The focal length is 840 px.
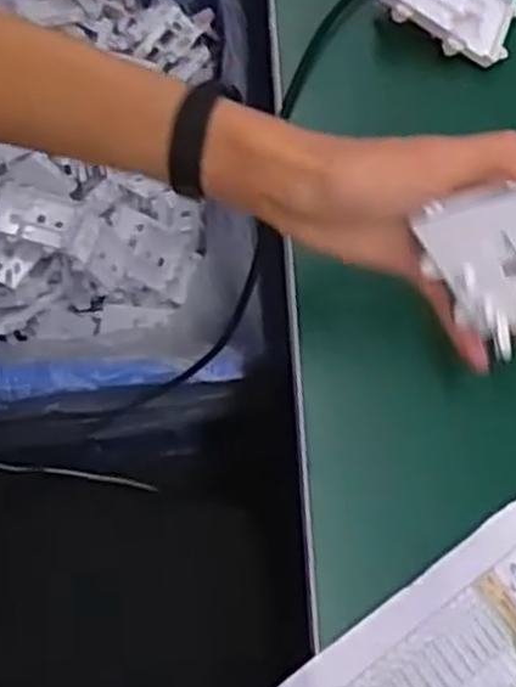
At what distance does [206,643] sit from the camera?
572mm

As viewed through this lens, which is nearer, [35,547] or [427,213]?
[427,213]

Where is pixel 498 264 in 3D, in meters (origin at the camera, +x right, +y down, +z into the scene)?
(0.108, -0.037, 0.386)

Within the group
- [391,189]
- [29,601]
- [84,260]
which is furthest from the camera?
[84,260]

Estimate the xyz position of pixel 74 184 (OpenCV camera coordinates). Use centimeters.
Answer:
(-18.7, -16.2, 83.3)

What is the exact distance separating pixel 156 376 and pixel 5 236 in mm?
289

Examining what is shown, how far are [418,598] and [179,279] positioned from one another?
50.0 cm

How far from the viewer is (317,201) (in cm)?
37.3

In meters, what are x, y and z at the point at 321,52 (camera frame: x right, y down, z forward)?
(0.042, -0.192, 0.541)

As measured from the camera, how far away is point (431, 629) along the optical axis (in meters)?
0.421

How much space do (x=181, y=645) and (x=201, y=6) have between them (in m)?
0.610

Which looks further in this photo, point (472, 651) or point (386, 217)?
point (472, 651)

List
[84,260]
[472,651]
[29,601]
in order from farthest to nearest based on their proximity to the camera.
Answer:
1. [84,260]
2. [29,601]
3. [472,651]

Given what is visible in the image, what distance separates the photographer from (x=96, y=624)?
0.571 metres

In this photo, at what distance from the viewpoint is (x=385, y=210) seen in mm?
366

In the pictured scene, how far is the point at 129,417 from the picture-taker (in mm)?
676

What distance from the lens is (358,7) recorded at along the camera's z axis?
51.9 cm

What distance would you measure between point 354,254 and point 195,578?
27.7 centimetres

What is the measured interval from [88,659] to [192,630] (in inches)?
2.75

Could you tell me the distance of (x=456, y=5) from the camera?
50.9 cm

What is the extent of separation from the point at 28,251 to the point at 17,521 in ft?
1.064

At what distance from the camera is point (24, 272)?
32.22 inches

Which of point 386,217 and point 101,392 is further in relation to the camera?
point 101,392
